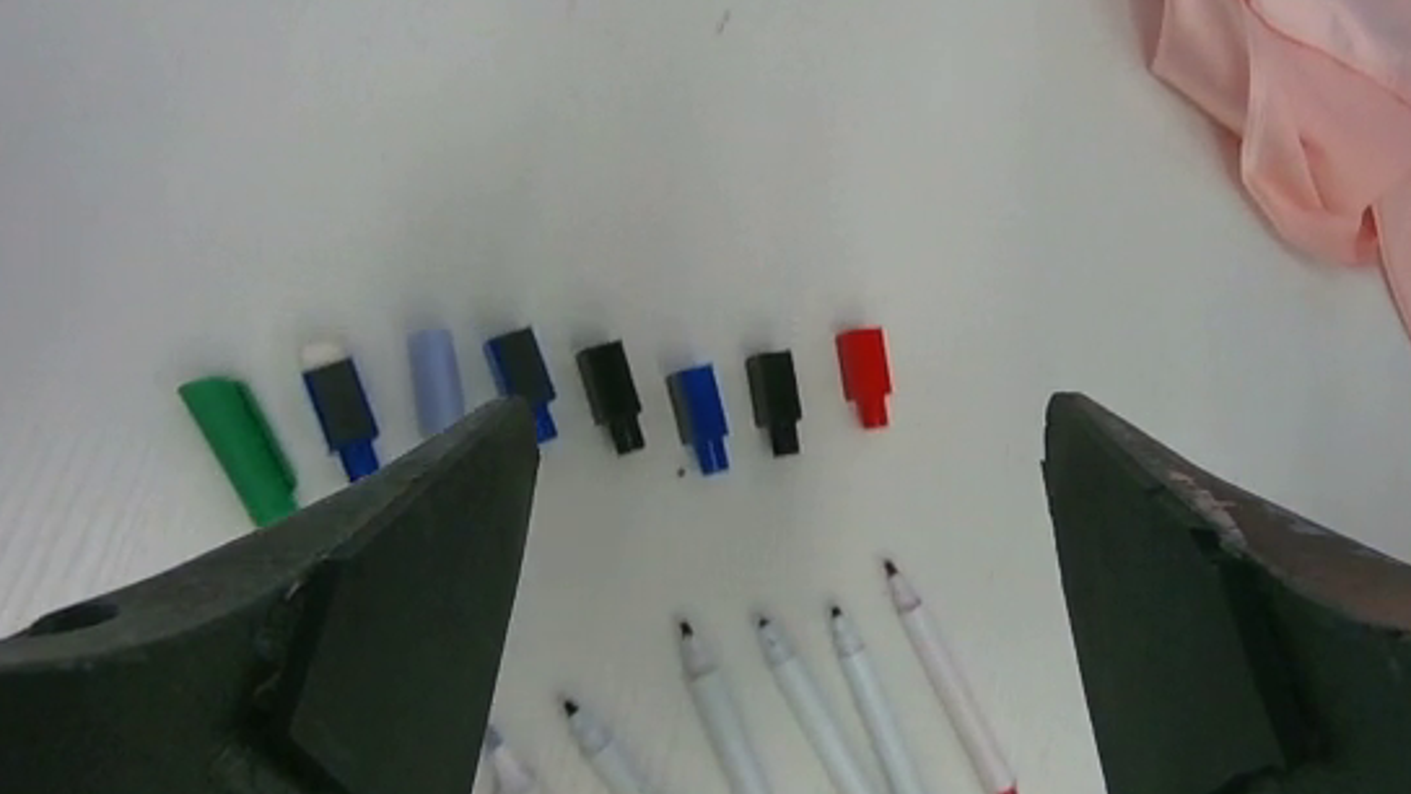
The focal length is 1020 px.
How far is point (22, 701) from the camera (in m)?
0.050
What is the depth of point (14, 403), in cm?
23.8
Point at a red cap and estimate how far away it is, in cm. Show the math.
Position in the image: (865, 359)
Edge pixels: (858, 331), (874, 425)
Size in the image = sqrt((874 - 858)**2 + (425 - 331)**2) = 95 px
Real size ~ 3.2 cm
Distance from the camera = focal length * real size / size in the image = 1020 * 3.2 / 95 = 34.4 cm
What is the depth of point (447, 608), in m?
0.110
